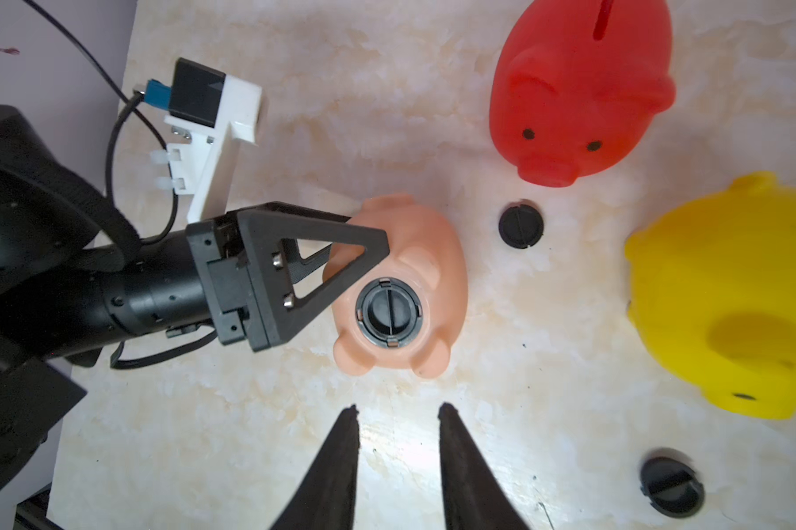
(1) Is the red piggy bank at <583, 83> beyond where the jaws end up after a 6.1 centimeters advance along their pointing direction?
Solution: Yes.
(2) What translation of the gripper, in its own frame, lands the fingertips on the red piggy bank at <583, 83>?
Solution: You'd move 10.1 centimeters to the right, 9.4 centimeters up and 12.3 centimeters forward.
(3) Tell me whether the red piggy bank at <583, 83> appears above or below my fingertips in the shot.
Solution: In the shot, the red piggy bank at <583, 83> is above the fingertips.
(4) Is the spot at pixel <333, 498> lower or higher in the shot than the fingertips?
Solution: In the shot, the spot at pixel <333, 498> appears lower than the fingertips.
